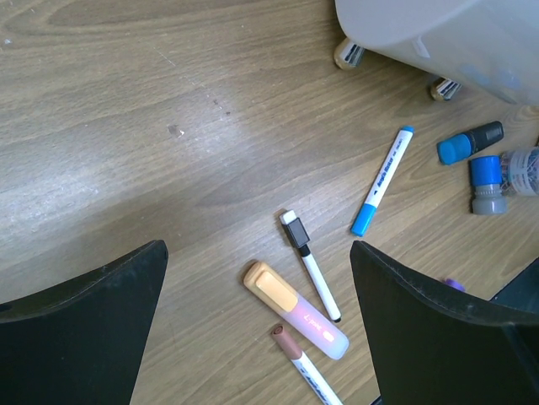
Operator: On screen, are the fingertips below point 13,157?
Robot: Yep.
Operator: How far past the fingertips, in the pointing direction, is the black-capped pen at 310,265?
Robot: The remaining forward travel before the fingers are even with the black-capped pen at 310,265 is 6.0 centimetres.
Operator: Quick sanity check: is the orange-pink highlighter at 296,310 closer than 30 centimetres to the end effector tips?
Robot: yep
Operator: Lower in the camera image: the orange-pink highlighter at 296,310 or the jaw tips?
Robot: The orange-pink highlighter at 296,310 is lower in the camera image.
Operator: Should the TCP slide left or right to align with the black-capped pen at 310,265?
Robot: The black-capped pen at 310,265 is positioned to the gripper's right.
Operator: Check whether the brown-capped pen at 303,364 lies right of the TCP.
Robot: yep
